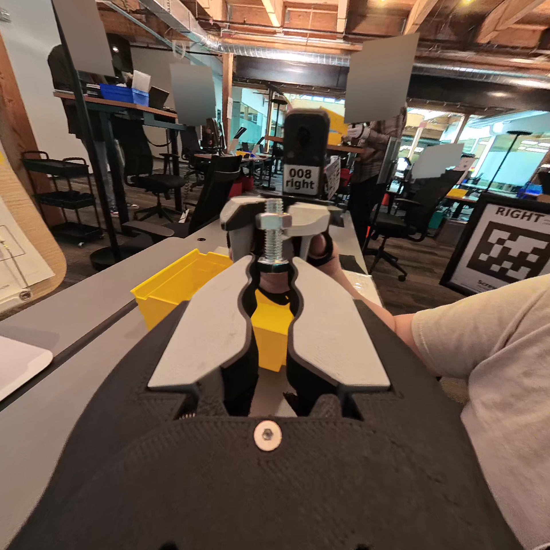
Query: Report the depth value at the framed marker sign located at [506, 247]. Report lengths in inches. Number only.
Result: 25.5
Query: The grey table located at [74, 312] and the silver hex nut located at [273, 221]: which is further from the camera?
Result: grey table
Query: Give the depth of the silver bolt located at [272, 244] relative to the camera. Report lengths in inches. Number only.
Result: 4.6
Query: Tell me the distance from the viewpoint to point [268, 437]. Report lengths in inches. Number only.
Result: 2.1
